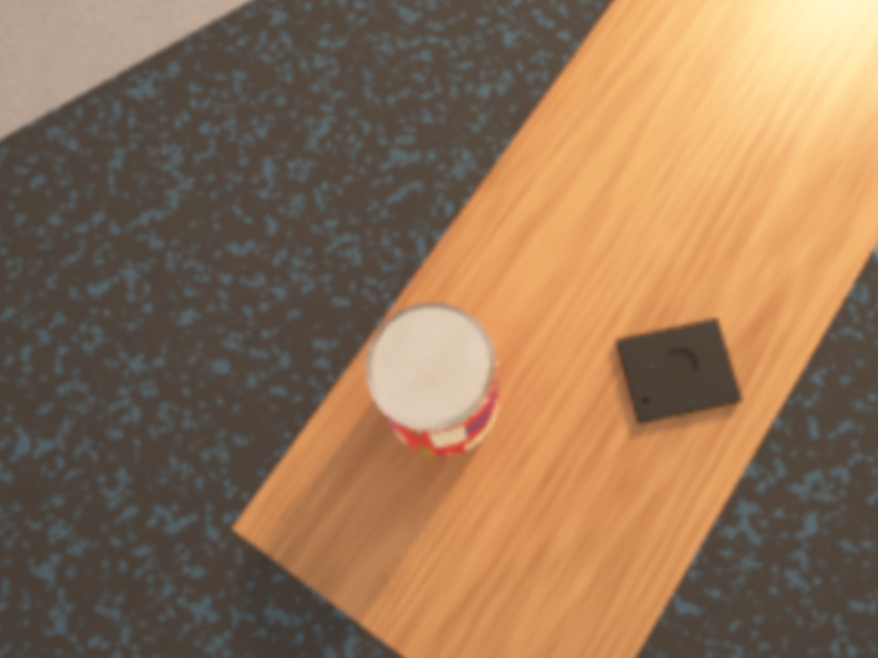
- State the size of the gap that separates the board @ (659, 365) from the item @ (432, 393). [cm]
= 8.6
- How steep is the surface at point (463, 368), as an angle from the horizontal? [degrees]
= 0
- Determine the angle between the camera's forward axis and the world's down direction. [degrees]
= 16
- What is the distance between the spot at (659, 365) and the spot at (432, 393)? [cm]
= 17.9
